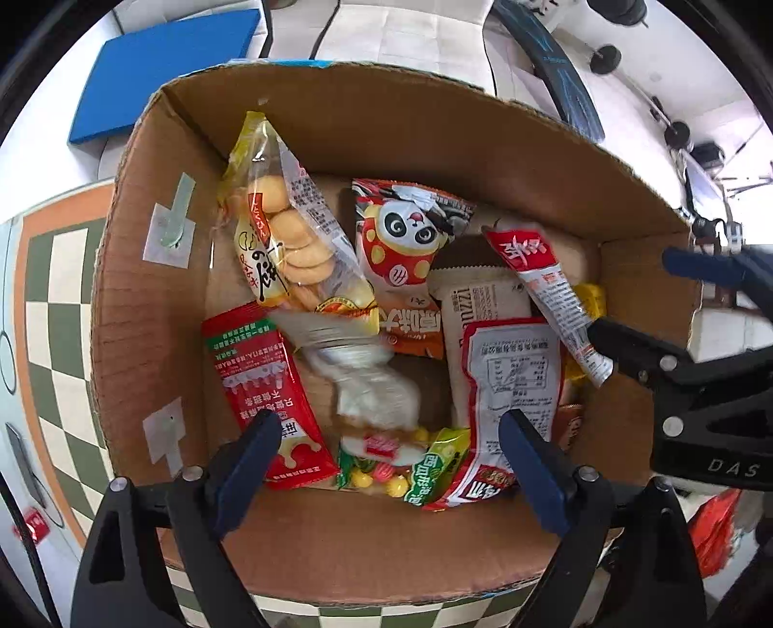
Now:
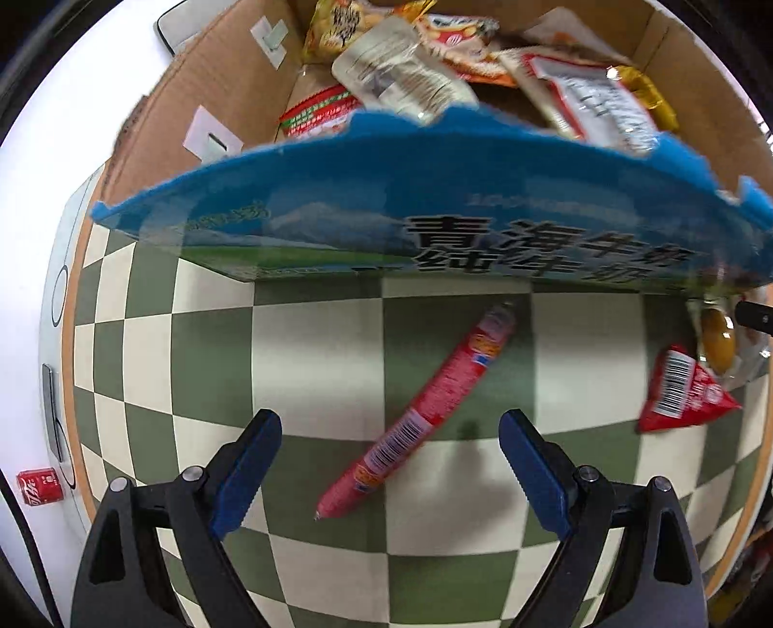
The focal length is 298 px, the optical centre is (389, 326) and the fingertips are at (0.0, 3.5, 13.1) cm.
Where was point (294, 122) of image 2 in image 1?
[218, 352]
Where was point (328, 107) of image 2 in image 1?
[251, 345]
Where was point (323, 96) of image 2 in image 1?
[243, 317]
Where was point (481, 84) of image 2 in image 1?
[408, 355]
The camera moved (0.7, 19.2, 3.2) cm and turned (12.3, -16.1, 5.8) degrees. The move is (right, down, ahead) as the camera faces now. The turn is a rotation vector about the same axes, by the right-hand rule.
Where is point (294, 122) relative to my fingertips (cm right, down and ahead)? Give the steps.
Match in image 1: (218, 352)
Lens distortion: too large to triangulate
Estimated depth ≈ 15.9 cm
Right of the camera ≈ -6.4 cm
Down from the camera ≈ -13.7 cm
Offset = (right, down, depth) - fingertips = (-6.4, -13.7, 15.9) - (0.0, 3.5, 13.1) = (-6.4, -17.2, 2.8) cm
Between the fingers? no
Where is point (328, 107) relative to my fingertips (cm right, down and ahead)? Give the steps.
Match in image 1: (251, 345)
Lens distortion: too large to triangulate
Estimated depth ≈ 15.5 cm
Right of the camera ≈ -4.0 cm
Down from the camera ≈ -14.4 cm
Offset = (right, down, depth) - fingertips = (-4.0, -14.4, 15.5) - (0.0, 3.5, 13.1) = (-4.0, -17.9, 2.4) cm
Between the fingers? no
